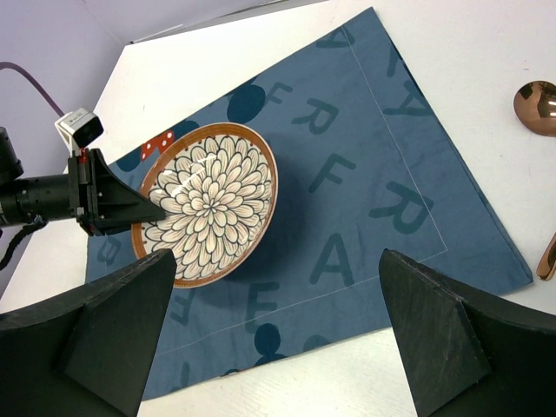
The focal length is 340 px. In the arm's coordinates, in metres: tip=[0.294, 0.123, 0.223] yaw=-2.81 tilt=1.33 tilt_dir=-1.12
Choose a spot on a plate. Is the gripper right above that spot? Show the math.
Plate: pixel (213, 182)
Where the gripper would land: (385, 317)
Offset right in the image ≈ -0.186 m
Offset up in the image ≈ 0.175 m
Image right, in the arm's axes = (cos(yaw), sin(yaw)) = (cos(-2.81), sin(-2.81)) = (-0.946, -0.326)
Image up, in the arm's axes = (-sin(yaw), cos(yaw)) = (0.326, -0.946)
Move = offset right × image right + offset up × image up = -0.186 × (-0.946, -0.326) + 0.175 × (0.326, -0.946) = (0.233, -0.105) m
Target = tip + move = (0.294, 0.123) + (0.233, -0.105) = (0.527, 0.018) m
Length of the move = √(0.233² + (-0.105)²) = 0.256 m
Lined up (within 0.02 m)? 0.256 ≥ 0.02, so no
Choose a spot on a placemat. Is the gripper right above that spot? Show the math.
Placemat: pixel (375, 178)
Where the gripper would land: (385, 317)
Offset right in the image ≈ 0.010 m, after correcting for the viewing angle (in raw pixels, the point is left of the landing spot)
Offset up in the image ≈ 0.148 m
Image right, in the arm's axes = (cos(yaw), sin(yaw)) = (cos(-2.81), sin(-2.81)) = (-0.946, -0.326)
Image up, in the arm's axes = (-sin(yaw), cos(yaw)) = (0.326, -0.946)
Move = offset right × image right + offset up × image up = 0.010 × (-0.946, -0.326) + 0.148 × (0.326, -0.946) = (0.039, -0.143) m
Target = tip + move = (0.294, 0.123) + (0.039, -0.143) = (0.333, -0.020) m
Length of the move = √(0.039² + (-0.143)²) = 0.148 m
Lined up (within 0.02 m)? 0.148 ≥ 0.02, so no
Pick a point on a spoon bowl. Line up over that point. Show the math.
Spoon bowl: pixel (535, 97)
Where the gripper would land: (385, 317)
Offset right in the image ≈ 0.167 m
Offset up in the image ≈ 0.180 m
Image right, in the arm's axes = (cos(yaw), sin(yaw)) = (cos(-2.81), sin(-2.81)) = (-0.946, -0.326)
Image up, in the arm's axes = (-sin(yaw), cos(yaw)) = (0.326, -0.946)
Move = offset right × image right + offset up × image up = 0.167 × (-0.946, -0.326) + 0.180 × (0.326, -0.946) = (-0.099, -0.225) m
Target = tip + move = (0.294, 0.123) + (-0.099, -0.225) = (0.195, -0.102) m
Length of the move = √((-0.099)² + (-0.225)²) = 0.246 m
Lined up before moving (within 0.02 m)? 0.246 ≥ 0.02, so no
